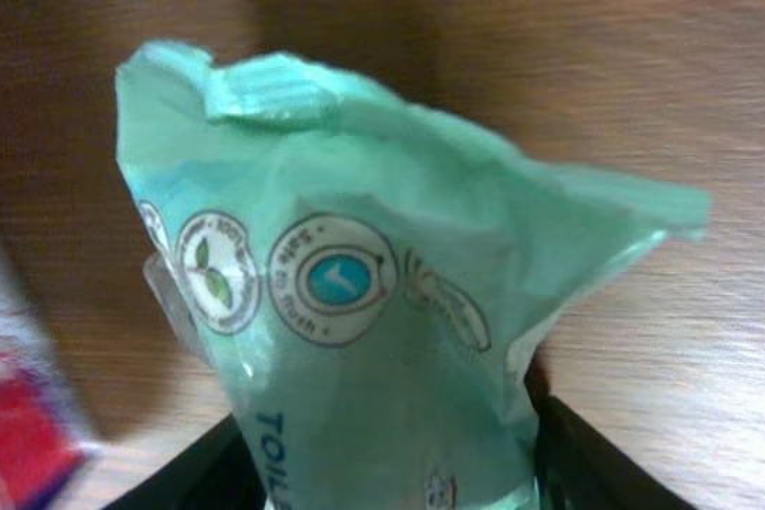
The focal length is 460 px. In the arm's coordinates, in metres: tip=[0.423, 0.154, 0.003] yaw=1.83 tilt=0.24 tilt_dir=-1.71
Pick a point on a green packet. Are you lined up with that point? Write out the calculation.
Green packet: at (383, 250)
Spot straight below the gripper: (406, 390)
Gap right in the picture ≈ 0.001 m
Gap up in the picture ≈ 0.043 m
Picture right, in the arm's axes = (cos(yaw), sin(yaw)) = (cos(1.83), sin(1.83)) = (-0.256, 0.967)
Picture up, in the arm's axes = (-sin(yaw), cos(yaw)) = (-0.967, -0.256)
Move = gap right × picture right + gap up × picture up = 0.001 × (-0.256, 0.967) + 0.043 × (-0.967, -0.256) = (-0.042, -0.010) m
Goal = tip + move = (0.423, 0.154) + (-0.042, -0.010) = (0.381, 0.144) m
Length of the move = √((-0.042)² + (-0.010)²) = 0.043 m
Lined up (within 0.02 m)? 0.043 ≥ 0.02, so no
